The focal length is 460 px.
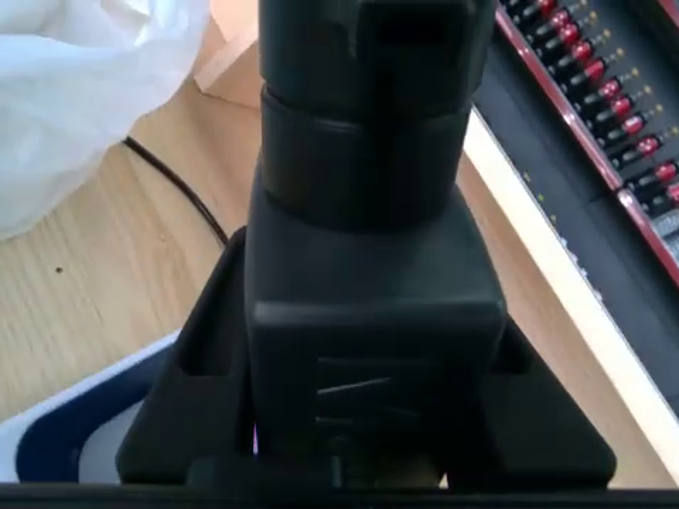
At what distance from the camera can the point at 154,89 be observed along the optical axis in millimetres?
228

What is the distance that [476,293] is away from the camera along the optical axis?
6.6cm

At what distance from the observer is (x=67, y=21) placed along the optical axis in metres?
0.232

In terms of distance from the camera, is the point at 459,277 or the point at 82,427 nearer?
the point at 459,277

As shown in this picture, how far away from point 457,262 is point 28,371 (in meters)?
0.188

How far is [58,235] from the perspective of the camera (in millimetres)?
223

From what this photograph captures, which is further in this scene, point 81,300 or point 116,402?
point 81,300

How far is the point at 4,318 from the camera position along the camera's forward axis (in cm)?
18.2

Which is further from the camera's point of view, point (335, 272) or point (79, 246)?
point (79, 246)

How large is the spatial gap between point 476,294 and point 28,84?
159 mm

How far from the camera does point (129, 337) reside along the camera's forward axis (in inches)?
8.97

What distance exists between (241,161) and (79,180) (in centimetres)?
20.9

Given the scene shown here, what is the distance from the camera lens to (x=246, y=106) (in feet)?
1.570

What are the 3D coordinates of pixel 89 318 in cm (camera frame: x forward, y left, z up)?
(21.4, 12.0, -3.1)

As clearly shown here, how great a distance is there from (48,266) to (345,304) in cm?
20.2

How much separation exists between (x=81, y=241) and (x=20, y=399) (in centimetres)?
8.9

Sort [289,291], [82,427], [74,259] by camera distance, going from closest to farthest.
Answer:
[289,291] < [82,427] < [74,259]

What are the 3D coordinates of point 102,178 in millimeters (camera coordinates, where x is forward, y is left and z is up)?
(267, 142, 46)

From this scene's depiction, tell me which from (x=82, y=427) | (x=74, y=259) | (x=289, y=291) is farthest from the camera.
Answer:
(x=74, y=259)

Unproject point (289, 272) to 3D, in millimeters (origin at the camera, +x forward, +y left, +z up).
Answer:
(67, 7, -3)

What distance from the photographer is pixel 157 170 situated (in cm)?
31.3

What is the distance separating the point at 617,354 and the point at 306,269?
9.83 inches

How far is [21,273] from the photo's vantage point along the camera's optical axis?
19.8cm
